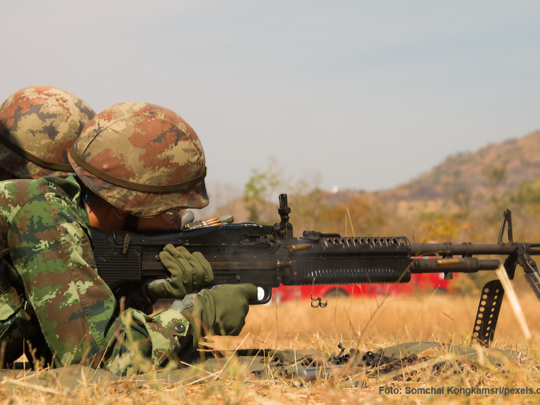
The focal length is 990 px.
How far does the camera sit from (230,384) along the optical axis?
5.20 metres

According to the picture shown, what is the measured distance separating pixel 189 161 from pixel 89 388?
8.61 ft

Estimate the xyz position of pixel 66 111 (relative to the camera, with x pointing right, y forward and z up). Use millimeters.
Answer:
(-1954, 9504, 872)

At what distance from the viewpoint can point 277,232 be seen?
7.93 m

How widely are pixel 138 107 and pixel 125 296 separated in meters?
1.41

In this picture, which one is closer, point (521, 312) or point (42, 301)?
point (42, 301)

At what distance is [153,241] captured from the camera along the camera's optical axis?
7.01 meters

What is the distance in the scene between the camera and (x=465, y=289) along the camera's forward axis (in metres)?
35.5

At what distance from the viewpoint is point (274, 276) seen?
7836 mm

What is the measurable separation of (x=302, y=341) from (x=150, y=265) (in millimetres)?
3183

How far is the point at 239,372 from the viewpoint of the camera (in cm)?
414

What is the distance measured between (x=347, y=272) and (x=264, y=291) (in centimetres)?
97

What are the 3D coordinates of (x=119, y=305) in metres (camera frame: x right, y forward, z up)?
(-1.10, 7.20, -0.75)

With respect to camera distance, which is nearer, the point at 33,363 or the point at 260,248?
the point at 33,363

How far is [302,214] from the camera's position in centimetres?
7614

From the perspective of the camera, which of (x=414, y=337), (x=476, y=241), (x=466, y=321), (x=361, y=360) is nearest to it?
(x=361, y=360)

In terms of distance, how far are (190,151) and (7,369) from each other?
6.74 ft

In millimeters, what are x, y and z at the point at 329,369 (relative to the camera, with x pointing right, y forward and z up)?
(338, 5615, -948)

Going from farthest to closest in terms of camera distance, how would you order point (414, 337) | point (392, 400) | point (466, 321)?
point (466, 321) → point (414, 337) → point (392, 400)

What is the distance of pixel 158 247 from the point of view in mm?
7003

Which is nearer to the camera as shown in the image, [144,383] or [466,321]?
[144,383]

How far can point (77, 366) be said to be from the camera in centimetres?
489

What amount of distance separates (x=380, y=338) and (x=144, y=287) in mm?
3333
